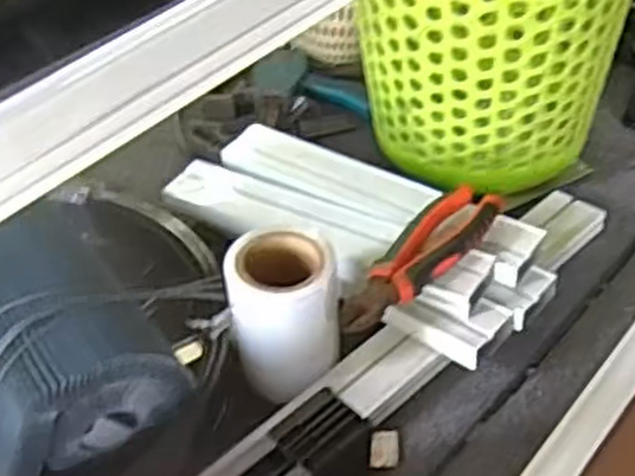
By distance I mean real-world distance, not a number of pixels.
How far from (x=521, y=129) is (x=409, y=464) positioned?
277mm

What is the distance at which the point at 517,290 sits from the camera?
1.945ft

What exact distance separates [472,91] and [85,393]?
1.152 feet

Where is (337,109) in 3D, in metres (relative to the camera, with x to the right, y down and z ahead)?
(0.019, -0.122, 0.813)

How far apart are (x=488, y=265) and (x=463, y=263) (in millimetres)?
18

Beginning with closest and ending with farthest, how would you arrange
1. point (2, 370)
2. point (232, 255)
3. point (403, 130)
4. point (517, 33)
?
point (2, 370), point (232, 255), point (517, 33), point (403, 130)

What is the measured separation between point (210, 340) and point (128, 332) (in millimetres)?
57

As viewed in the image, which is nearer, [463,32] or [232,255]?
[232,255]

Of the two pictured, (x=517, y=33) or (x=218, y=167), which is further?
(x=218, y=167)

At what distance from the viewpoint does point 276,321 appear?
529 mm

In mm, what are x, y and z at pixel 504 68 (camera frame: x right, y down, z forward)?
(133, -121, 614)

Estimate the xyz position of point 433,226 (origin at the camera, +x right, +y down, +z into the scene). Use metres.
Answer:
(0.081, -0.008, 0.600)

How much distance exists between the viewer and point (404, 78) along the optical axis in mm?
660

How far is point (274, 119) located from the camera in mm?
816

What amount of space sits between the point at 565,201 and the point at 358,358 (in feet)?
0.751

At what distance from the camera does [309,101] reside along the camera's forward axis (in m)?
0.820

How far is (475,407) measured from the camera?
0.576 m

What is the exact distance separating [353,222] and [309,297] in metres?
0.131

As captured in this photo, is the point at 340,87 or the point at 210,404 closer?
the point at 210,404

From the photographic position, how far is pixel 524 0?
571 mm

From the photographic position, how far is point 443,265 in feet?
1.908

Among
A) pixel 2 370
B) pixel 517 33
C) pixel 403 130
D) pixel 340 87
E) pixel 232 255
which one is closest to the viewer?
pixel 2 370

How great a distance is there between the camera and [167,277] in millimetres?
675
